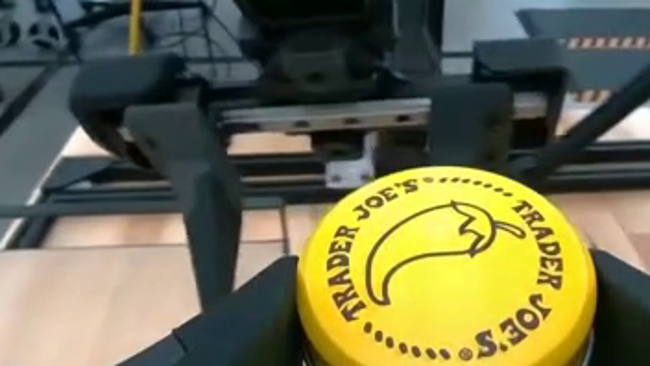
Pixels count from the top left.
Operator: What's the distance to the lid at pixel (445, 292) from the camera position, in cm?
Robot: Approximately 8.8 cm.
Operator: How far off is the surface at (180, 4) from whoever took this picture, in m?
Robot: 2.881 m or so.
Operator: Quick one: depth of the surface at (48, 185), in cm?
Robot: 66.3 cm from the camera.
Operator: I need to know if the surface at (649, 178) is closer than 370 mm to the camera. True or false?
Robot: False.
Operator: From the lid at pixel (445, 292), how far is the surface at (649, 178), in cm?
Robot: approx 64.4 cm
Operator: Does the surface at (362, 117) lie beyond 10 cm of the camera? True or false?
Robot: True.
